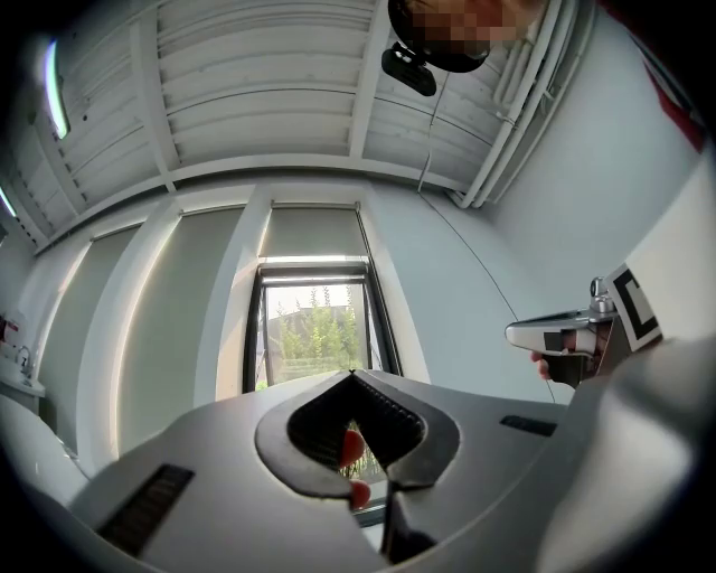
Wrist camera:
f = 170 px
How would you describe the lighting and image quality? Daylit from the window, with fisheye distortion and dark corners
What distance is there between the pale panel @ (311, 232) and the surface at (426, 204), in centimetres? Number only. 103.5
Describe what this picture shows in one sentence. A wide-angle view over a grey gripper shows a white room with tall windows, mostly covered by blinds, a beamed ceiling with pipes, and a second hand-held device at the right.
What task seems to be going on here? Someone appears to be handling a pair of hand-held grippers, though the exact task isn't clear.
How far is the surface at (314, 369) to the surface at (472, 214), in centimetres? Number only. 209.6
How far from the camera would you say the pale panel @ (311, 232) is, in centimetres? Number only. 118.5
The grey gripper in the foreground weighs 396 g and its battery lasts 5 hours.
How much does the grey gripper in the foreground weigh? 396 g
